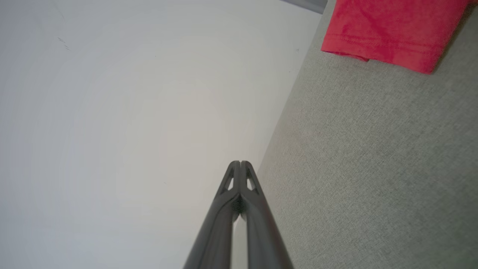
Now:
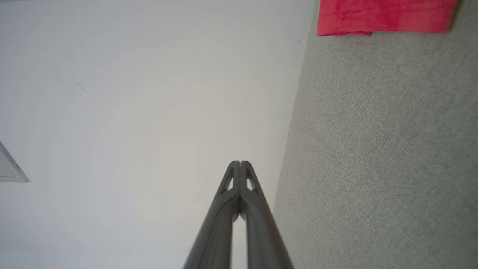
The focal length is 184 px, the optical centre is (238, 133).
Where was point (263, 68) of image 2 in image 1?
[259, 69]
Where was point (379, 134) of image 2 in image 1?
[358, 148]
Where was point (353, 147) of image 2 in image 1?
[333, 157]
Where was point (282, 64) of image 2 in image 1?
[278, 68]
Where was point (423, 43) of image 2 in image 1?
[410, 78]
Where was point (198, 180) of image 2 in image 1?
[175, 166]
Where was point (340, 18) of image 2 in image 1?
[345, 40]
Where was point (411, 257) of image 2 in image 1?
[366, 256]
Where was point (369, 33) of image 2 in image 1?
[367, 60]
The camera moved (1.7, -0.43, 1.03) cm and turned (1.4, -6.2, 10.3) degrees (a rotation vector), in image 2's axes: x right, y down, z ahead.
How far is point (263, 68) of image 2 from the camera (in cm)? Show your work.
Match in image 1: (259, 69)
Lens distortion: small
Without the rotation = (259, 69) rotated by (-1.4, 6.2, -10.3) degrees = (268, 69)
Shift in x = 268 − 263 = 5 px, too small to triangulate
Depth ≈ 58.0 cm
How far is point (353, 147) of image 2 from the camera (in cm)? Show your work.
Match in image 1: (333, 157)
Lens distortion: small
Without the rotation = (333, 157) rotated by (-1.4, 6.2, -10.3) degrees = (363, 143)
Shift in x = 363 − 353 = 10 px
Pixels from centre = 363 − 238 = 125 px
Depth = (focal length × move right − pixels from centre × move ahead) ÷ shift = (184 × 1.7 − 125 × 1.03) ÷ 10 = (312.8 − 128.75) ÷ 10 = 184.05 ÷ 10 = 18.4 cm
